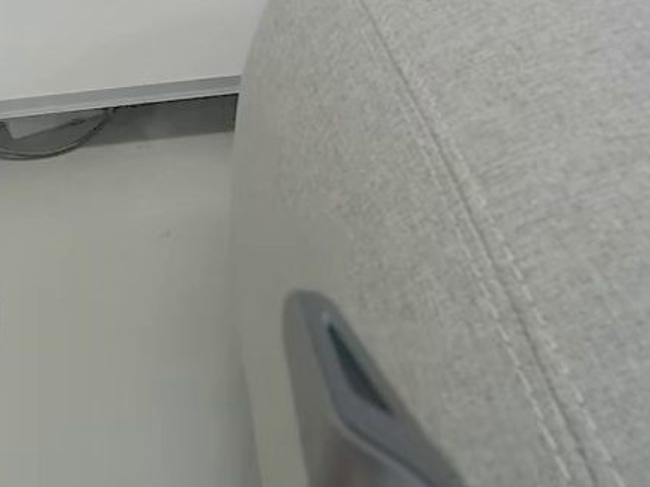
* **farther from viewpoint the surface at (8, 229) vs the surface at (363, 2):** surface at (8, 229)
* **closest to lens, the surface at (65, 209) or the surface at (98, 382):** surface at (98, 382)
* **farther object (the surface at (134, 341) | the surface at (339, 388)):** surface at (134, 341)
